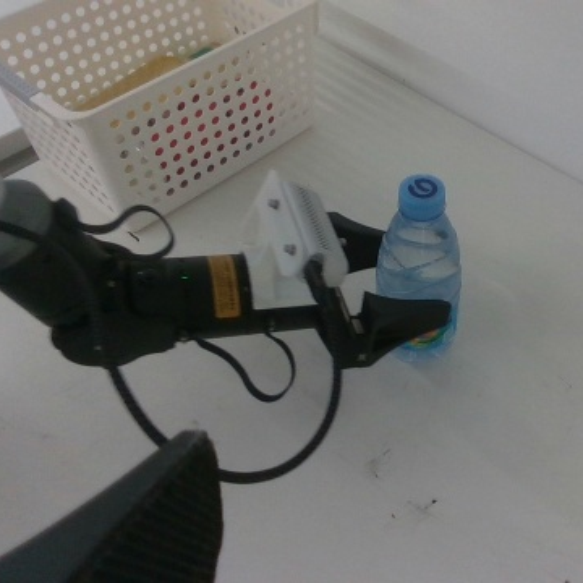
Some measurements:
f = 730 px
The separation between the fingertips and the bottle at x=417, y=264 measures thirty-eight centimetres.
